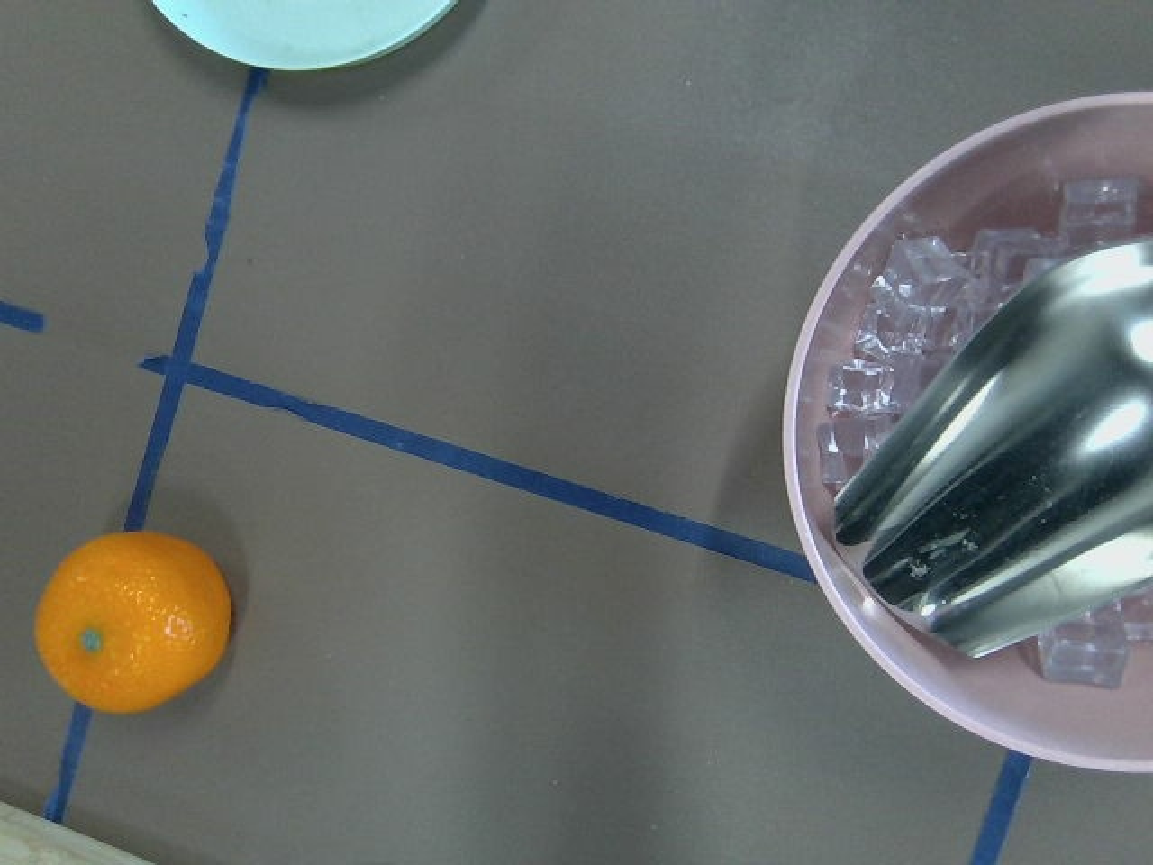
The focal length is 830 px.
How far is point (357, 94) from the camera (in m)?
0.375
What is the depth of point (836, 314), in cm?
29.0
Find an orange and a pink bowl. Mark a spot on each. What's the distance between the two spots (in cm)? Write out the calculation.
Orange: at (134, 613), depth ≈ 34.4 cm
Pink bowl: at (998, 181), depth ≈ 28.2 cm
Offset across the image ≈ 36.3 cm
Depth offset = 34.4 - 28.2 = 6.2 cm
Distance = √(offset across the image² + depth offset²) = √(36.3² + 6.2²) = 36.8 cm
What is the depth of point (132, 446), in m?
0.393
